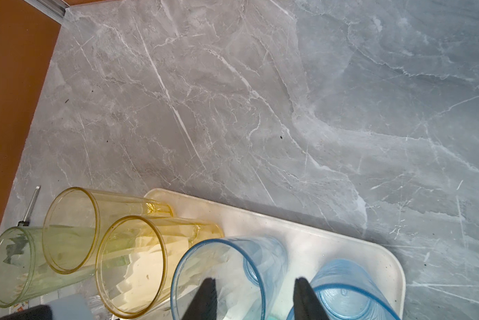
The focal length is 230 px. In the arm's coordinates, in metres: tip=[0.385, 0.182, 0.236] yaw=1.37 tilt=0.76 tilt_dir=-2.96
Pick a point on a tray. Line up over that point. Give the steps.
Tray: pixel (315, 246)
Spot straight below the gripper: (314, 238)
Gap right in the image: about 0.001 m
Gap up in the image: about -0.009 m
Image right, in the arm's axes = (cos(yaw), sin(yaw)) = (cos(1.37), sin(1.37)) = (0.199, 0.980)
Image up, in the arm's axes = (-sin(yaw), cos(yaw)) = (-0.980, 0.199)
Move = gap right * image right + gap up * image up = 0.001 * (0.199, 0.980) + (-0.009) * (-0.980, 0.199) = (0.009, -0.001) m
New position = tip + move = (0.385, 0.182) + (0.009, -0.001) = (0.394, 0.181) m
Distance to move = sqrt(0.009^2 + (-0.001)^2) = 0.009 m
Lined up before moving (within 0.02 m)? 0.009 < 0.02, so yes
